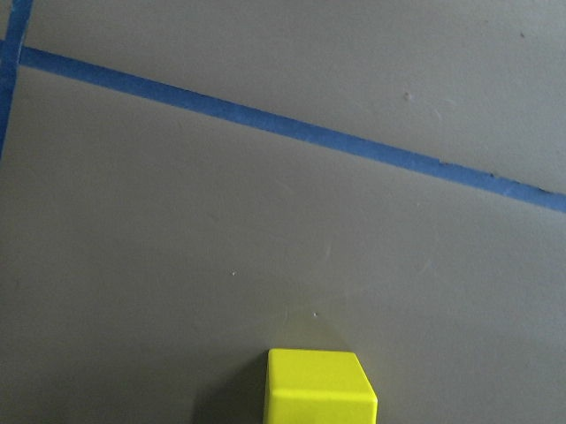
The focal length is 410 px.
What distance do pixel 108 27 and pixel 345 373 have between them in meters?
0.22

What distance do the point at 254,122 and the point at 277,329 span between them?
117 mm

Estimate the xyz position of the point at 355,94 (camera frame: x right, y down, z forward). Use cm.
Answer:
(3.9, -6.5, 22.4)

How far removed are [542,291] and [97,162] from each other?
0.26 metres

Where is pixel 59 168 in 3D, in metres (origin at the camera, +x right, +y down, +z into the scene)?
(-0.120, -0.024, 0.220)

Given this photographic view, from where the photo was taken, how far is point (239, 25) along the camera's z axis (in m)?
0.22

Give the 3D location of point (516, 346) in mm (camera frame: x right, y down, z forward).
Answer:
(140, 80, 244)

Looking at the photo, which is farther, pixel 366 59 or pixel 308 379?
pixel 366 59

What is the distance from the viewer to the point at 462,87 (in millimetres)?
227

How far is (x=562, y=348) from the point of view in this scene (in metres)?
0.25

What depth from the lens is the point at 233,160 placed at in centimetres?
22.4

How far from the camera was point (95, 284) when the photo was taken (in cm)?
22.7

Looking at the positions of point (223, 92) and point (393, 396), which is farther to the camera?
point (393, 396)

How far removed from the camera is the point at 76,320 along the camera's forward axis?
8.98 inches

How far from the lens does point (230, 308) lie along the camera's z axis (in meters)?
0.23

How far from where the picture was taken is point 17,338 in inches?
8.94

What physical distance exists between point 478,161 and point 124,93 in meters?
0.20

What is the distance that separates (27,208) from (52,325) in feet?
0.22

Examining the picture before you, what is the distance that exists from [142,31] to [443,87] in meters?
0.17

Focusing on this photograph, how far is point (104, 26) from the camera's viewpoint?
21.4 cm
